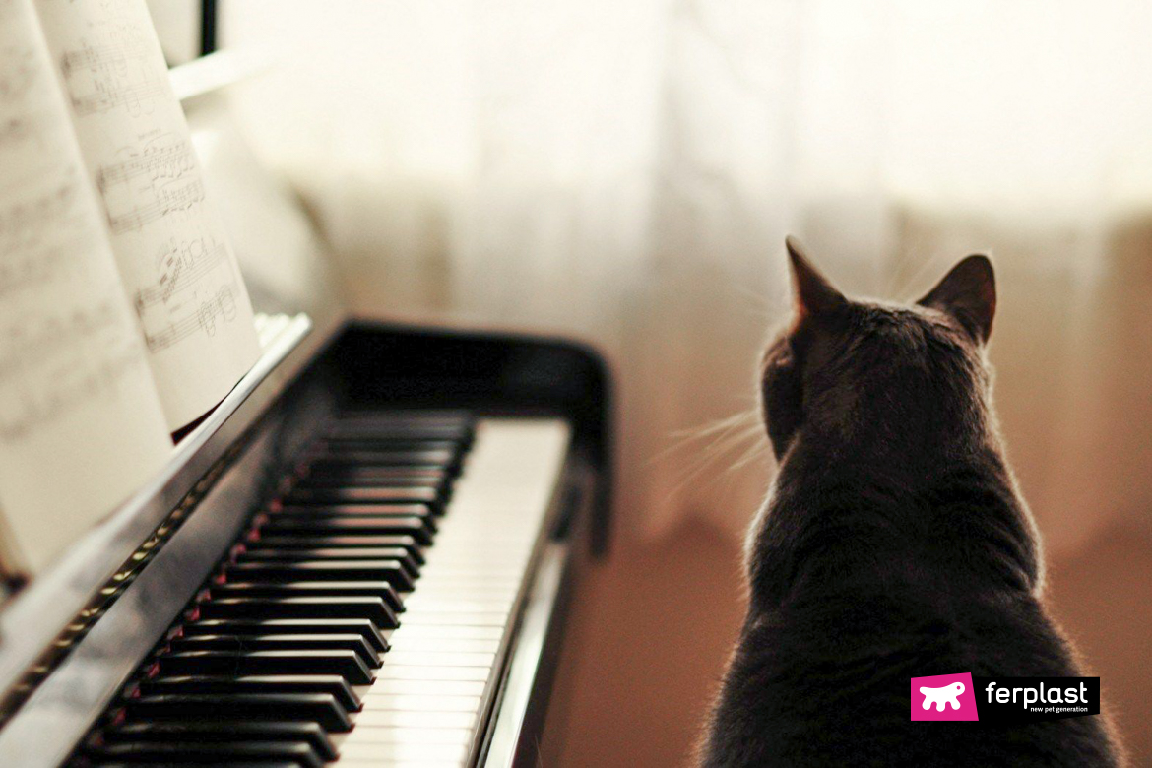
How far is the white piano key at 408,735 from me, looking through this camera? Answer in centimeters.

60.3 centimeters

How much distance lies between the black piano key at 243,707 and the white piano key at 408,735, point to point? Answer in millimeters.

62 millimeters

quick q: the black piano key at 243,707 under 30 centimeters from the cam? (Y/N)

N

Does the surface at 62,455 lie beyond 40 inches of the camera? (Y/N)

N

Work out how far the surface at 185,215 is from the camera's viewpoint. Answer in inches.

25.6 inches

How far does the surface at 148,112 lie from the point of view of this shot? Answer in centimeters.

63.5 centimeters

